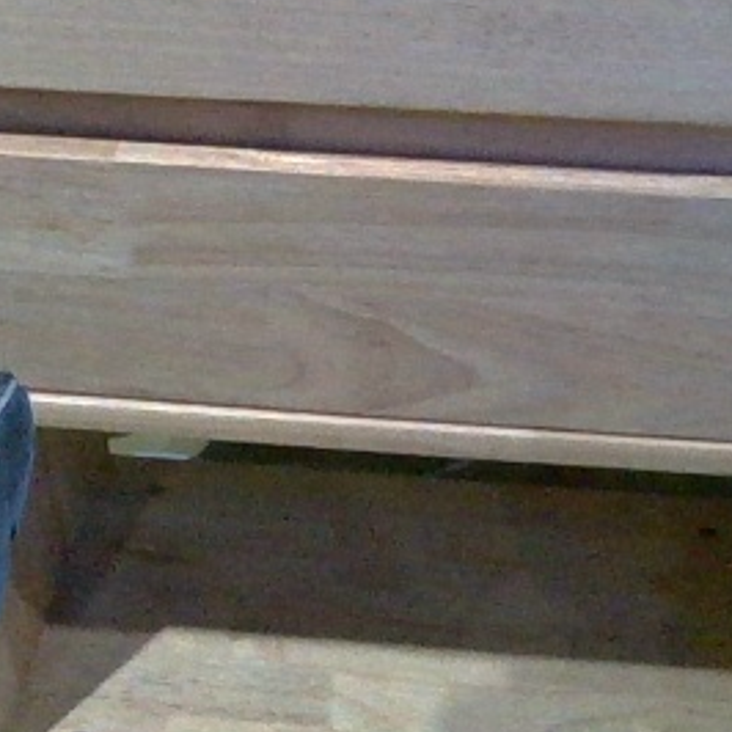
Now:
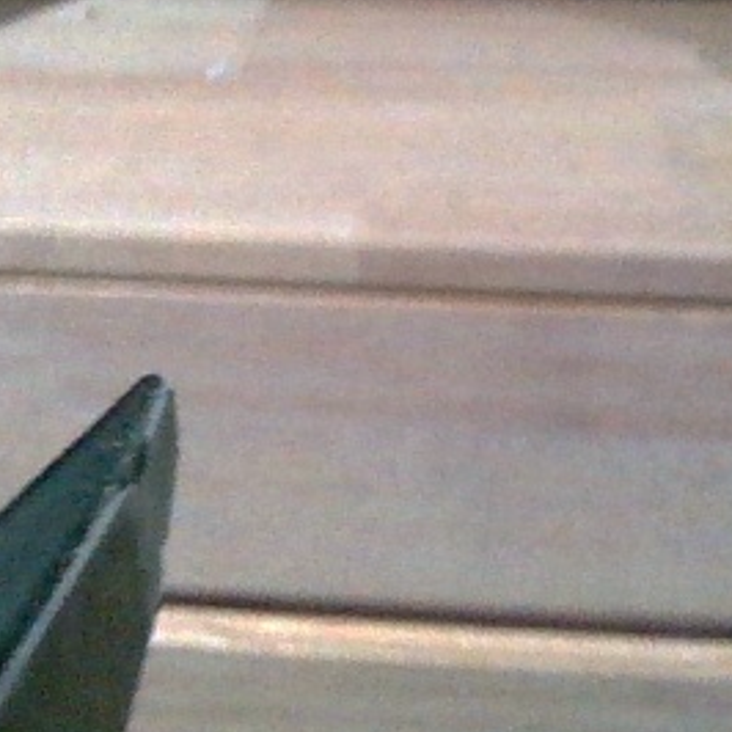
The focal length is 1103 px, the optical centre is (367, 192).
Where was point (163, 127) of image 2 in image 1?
out of view
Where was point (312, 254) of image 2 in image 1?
out of view
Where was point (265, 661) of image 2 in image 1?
[285, 183]
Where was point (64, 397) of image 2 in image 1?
out of view
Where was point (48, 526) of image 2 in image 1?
on the gripper
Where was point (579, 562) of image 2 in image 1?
[576, 56]
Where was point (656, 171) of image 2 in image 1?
out of view
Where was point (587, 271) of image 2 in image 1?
out of view
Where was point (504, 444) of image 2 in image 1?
out of view
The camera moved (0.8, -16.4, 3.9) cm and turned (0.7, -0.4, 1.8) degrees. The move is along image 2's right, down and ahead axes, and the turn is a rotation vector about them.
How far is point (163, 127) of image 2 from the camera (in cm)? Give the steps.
In image 1: out of view, so can't triangulate
Estimated depth ≈ 35.1 cm
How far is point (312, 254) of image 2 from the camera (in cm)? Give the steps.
In image 1: out of view, so can't triangulate
Estimated depth ≈ 29.6 cm
